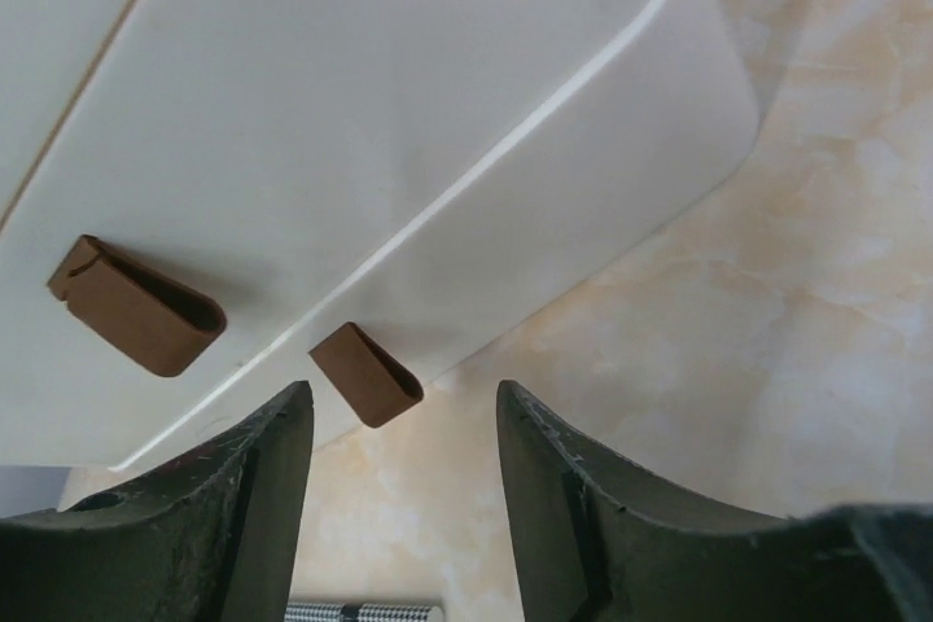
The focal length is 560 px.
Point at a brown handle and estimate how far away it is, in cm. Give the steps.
Location: (154, 318)
Edge pixels: (65, 258), (202, 349)
Span in the image = √((202 − 65)² + (349 − 258)²) = 164 px
Real span ≈ 3.4 cm
Distance = focal length × real span / span in the image = 560 × 3.4 / 164 = 11.6 cm
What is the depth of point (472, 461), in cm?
20.2
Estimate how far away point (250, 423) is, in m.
0.11
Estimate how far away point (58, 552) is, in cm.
4.4
